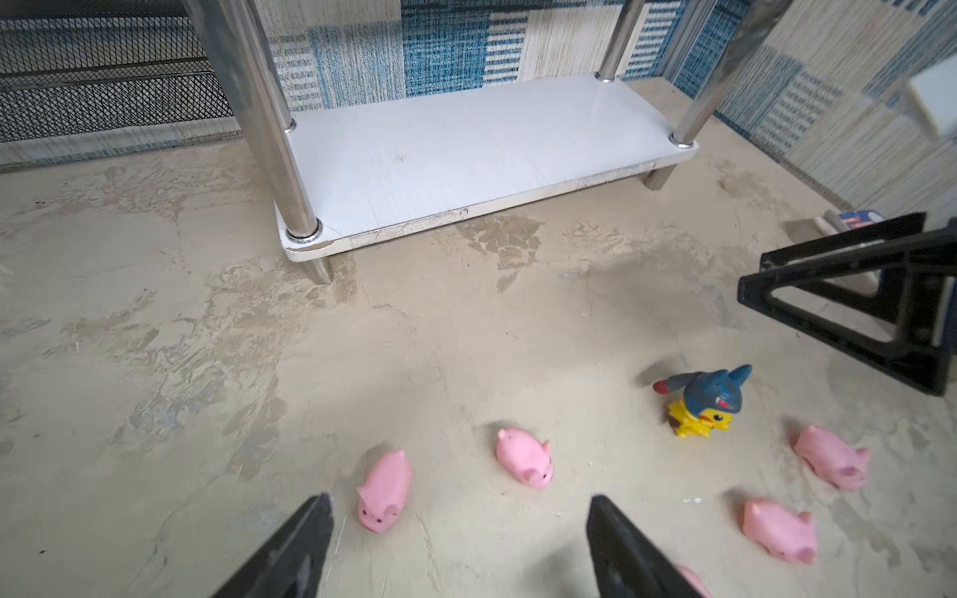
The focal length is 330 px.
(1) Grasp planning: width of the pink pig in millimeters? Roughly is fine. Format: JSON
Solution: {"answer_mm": 31}
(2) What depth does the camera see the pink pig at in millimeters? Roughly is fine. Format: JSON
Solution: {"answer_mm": 229}
